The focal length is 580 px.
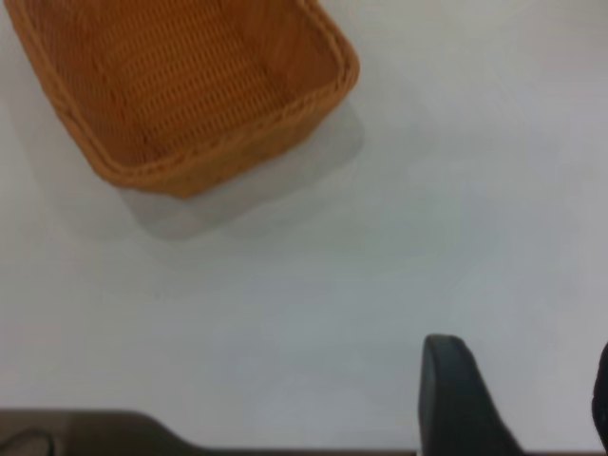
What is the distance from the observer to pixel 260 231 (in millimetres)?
446

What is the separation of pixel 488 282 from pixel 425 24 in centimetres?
24.6

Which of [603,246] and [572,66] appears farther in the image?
[572,66]

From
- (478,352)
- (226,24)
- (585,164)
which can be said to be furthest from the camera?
(226,24)

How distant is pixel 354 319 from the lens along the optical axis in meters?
0.414

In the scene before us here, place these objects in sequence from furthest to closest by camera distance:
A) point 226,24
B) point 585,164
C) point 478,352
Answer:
point 226,24 → point 585,164 → point 478,352

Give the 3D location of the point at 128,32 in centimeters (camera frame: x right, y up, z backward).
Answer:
(-15.3, 18.0, -52.5)

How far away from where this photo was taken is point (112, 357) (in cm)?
41.3

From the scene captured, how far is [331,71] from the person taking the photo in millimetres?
411

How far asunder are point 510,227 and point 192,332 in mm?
248

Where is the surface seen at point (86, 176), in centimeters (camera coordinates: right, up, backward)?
(-17.2, 4.6, -47.1)

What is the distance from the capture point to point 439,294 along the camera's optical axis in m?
0.419

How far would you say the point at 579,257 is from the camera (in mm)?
425

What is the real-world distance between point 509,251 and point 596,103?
0.156m

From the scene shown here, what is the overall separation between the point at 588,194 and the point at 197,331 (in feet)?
1.023

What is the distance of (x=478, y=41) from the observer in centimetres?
51.1

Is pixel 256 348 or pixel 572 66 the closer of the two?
pixel 256 348

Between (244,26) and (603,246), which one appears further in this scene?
(244,26)

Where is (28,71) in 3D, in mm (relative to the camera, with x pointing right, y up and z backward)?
(-236, 141, -511)

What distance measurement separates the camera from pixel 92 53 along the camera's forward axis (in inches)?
19.72

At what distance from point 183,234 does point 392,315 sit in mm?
171

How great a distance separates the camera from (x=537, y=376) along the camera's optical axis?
393 mm

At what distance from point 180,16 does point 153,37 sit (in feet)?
0.108
